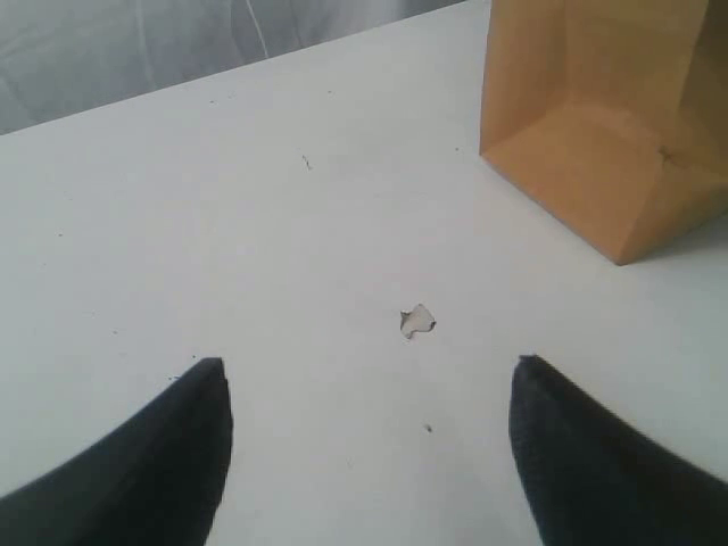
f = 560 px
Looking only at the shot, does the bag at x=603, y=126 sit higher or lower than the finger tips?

higher

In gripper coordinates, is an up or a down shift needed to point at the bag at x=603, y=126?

up

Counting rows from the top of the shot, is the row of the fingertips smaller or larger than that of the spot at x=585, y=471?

smaller

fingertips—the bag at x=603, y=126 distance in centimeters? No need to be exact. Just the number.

23

